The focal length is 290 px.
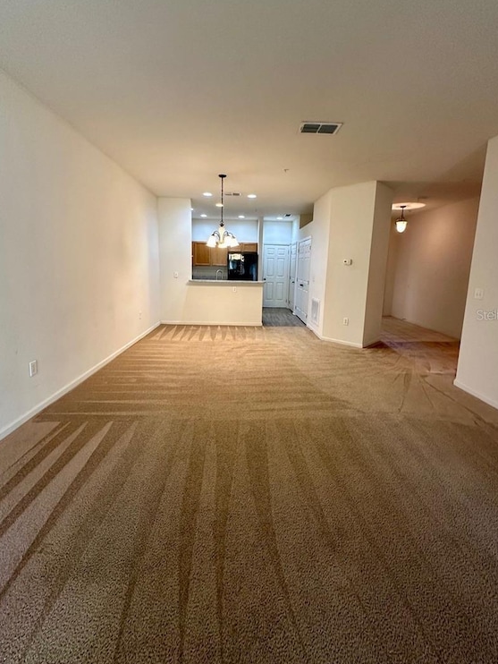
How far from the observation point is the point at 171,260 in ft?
20.5

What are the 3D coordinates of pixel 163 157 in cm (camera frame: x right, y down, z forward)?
(-111, -227, 360)

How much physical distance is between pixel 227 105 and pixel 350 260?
335 cm

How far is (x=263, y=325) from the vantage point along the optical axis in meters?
6.66

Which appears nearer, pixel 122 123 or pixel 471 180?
pixel 122 123

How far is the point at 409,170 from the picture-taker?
151 inches

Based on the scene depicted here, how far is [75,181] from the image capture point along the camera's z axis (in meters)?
2.95

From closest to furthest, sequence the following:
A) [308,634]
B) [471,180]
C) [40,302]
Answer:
[308,634], [40,302], [471,180]

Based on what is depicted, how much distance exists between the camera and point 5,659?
1.10m

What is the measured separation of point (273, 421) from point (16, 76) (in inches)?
134

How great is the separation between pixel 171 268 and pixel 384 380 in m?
4.77

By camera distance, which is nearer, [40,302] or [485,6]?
[485,6]

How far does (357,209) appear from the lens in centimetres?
474

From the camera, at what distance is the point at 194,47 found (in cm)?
170

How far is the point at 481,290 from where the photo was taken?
3.10 m

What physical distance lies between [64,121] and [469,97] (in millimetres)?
3567

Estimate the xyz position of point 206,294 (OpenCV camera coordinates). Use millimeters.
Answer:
(-974, -872, 6501)

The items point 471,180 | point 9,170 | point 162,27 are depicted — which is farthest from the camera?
point 471,180

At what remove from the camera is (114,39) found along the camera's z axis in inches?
65.2

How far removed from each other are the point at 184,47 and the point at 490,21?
5.71ft

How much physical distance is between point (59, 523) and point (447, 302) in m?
7.04

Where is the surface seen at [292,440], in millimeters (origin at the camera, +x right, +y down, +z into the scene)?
(355, 865, 2386)

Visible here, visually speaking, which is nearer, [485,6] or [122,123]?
[485,6]
